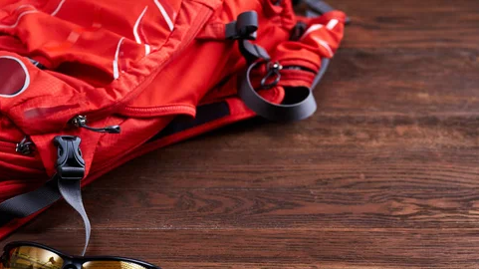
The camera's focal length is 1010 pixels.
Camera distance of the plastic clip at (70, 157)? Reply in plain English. The depth of the plastic clip at (70, 157) is 0.925 m.
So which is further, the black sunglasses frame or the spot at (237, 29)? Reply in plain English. From the camera's viewpoint, the farther of the black sunglasses frame and the spot at (237, 29) is the spot at (237, 29).
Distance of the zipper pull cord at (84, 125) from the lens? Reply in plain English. From the viewpoint of this photo, the zipper pull cord at (84, 125) is 0.946 m away.
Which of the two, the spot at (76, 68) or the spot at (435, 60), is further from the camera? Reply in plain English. When the spot at (76, 68) and the spot at (435, 60) are compared by camera distance, the farther is the spot at (435, 60).
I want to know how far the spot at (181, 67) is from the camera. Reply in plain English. Seen from the camera, the spot at (181, 67) lies at a depth of 1.031 m.
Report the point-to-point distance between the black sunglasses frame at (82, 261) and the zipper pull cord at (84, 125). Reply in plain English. The Euclidean distance from the black sunglasses frame at (82, 261) to the zipper pull cord at (84, 125) measures 0.140 m.
